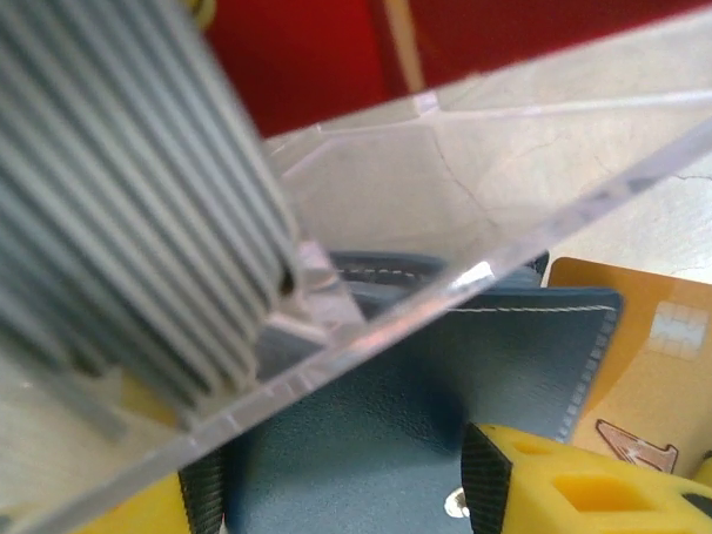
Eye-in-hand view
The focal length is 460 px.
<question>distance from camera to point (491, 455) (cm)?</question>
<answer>I'd estimate 7.8 cm.</answer>
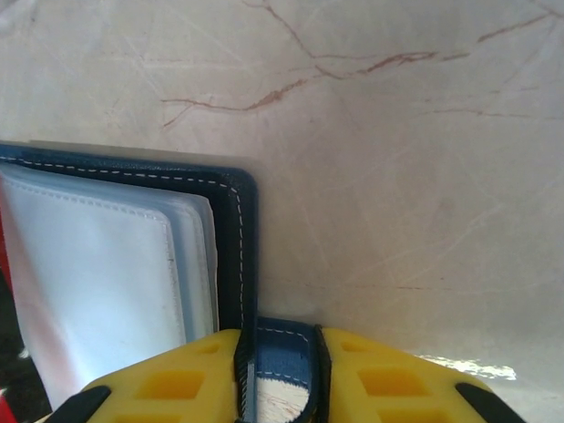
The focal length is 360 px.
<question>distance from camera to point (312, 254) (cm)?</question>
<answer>I'd estimate 8.2 cm.</answer>
